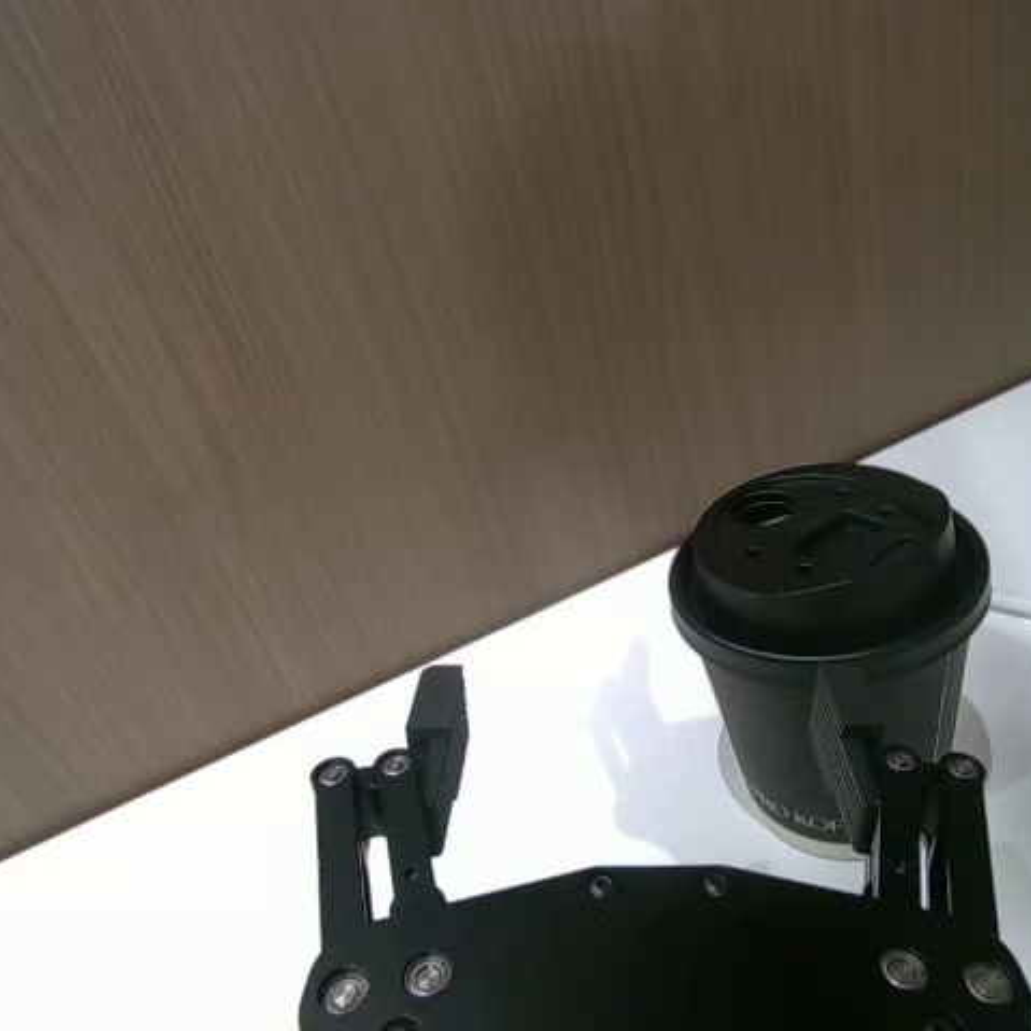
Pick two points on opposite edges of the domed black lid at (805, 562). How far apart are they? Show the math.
True span ~ 8.1 cm
Endpoints: (674, 562), (986, 562)
Span in pixels = 986 - 674 = 312 px
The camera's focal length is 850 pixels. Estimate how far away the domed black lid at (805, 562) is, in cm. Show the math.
Distance = focal length * true span / span in pixels = 850 * 8.1 / 312 = 22.1 cm
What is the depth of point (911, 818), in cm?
14.3
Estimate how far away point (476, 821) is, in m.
0.31
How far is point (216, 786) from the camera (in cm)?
35.2
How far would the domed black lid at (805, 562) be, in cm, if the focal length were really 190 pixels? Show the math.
Distance = focal length * true span / span in pixels = 190 * 8.1 / 312 = 4.9 cm
